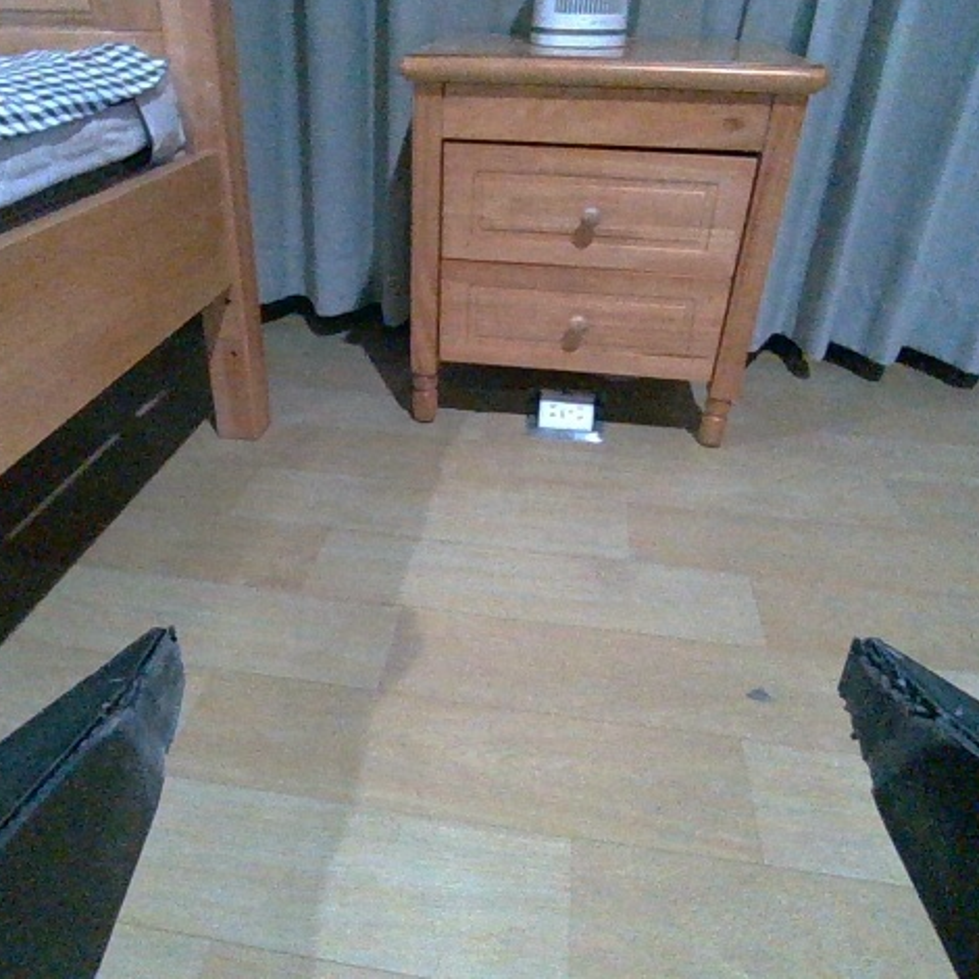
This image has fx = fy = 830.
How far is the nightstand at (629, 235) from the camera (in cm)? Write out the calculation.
Physical span ~ 44.0 cm
Edges: (412, 217), (771, 248)
Apparent span = sqrt((771 - 412)**2 + (248 - 217)**2) = 360 px
Depth = focal length * physical span / apparent span = 830 * 44.0 / 360 = 101.4 cm
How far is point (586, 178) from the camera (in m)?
0.994
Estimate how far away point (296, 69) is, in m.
1.250
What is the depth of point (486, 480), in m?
1.122
